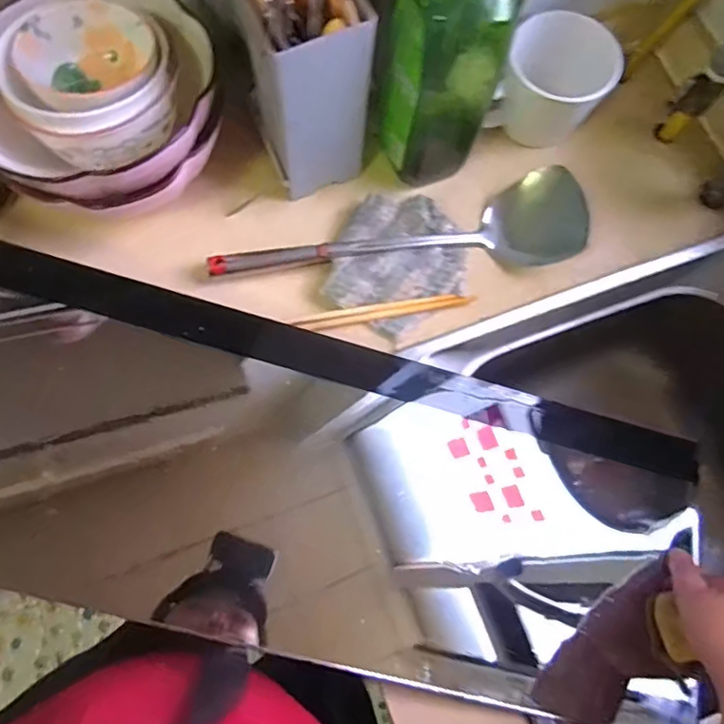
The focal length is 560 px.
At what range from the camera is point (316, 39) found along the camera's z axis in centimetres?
39.1

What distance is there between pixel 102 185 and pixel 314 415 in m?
1.66

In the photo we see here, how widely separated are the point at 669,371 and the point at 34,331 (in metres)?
1.03

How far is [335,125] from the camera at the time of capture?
0.49 metres

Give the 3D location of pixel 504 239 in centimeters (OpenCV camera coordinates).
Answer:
(13.9, -12.0, 55.4)

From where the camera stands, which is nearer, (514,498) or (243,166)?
(243,166)

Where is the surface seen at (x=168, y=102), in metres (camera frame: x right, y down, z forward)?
(-0.170, -0.228, 0.479)

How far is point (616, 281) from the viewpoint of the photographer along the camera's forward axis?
549mm

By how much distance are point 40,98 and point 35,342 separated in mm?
701

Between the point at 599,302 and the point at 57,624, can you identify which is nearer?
the point at 599,302

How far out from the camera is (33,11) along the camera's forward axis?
459 mm

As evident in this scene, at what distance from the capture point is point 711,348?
62.3cm

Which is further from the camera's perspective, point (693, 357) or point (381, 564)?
point (381, 564)

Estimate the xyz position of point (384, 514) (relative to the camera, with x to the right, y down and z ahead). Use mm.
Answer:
(84, 577, 2110)

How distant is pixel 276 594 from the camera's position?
2161 mm

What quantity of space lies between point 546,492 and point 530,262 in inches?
35.01

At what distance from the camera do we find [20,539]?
5.124 ft

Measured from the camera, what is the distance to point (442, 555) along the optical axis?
6.263 feet

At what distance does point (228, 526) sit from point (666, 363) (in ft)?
5.71

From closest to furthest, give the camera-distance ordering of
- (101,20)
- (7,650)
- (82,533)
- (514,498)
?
1. (101,20)
2. (7,650)
3. (514,498)
4. (82,533)

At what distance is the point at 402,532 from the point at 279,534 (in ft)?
1.60

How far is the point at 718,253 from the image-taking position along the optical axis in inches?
21.92

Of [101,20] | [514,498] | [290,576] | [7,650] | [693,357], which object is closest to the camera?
[101,20]
